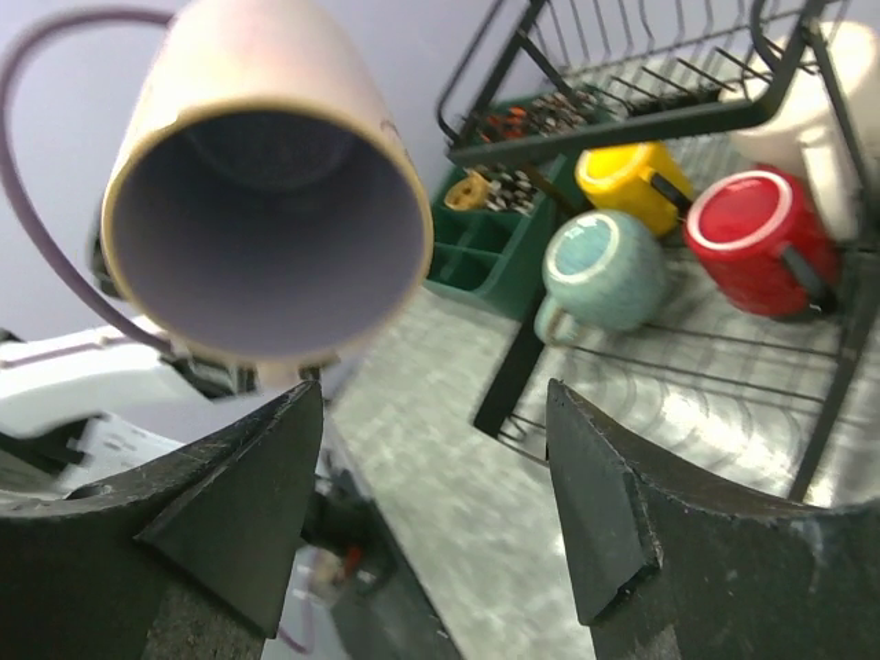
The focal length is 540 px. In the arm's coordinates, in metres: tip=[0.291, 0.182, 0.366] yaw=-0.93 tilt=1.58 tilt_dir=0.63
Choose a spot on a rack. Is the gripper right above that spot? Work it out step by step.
Rack: pixel (509, 371)
Going straight down, the gripper lands at: (816, 621)
Gap right in the picture ≈ -0.180 m
Gap up in the picture ≈ 0.252 m
Picture right, in the arm's axes = (cos(yaw), sin(yaw)) = (cos(-0.93), sin(-0.93)) = (0.598, -0.802)
Picture up, in the arm's axes = (-sin(yaw), cos(yaw)) = (0.802, 0.598)
Move = gap right × picture right + gap up × picture up = -0.180 × (0.598, -0.802) + 0.252 × (0.802, 0.598) = (0.094, 0.295) m
New position = tip + move = (0.291, 0.182) + (0.094, 0.295) = (0.385, 0.477) m
Length of the move = √(0.094² + 0.295²) = 0.310 m
Lined up (within 0.02 m)? 0.310 ≥ 0.02, so no
